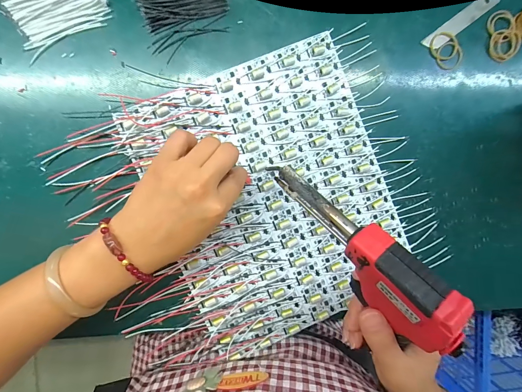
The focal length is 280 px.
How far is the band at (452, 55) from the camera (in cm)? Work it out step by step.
Endpoints: (445, 32), (445, 70)
Actual size ~ 4.3 cm
Apparent size = 70 - 32 = 38 px
Distance = focal length * actual size / apparent size = 280 * 4.3 / 38 = 31.7 cm
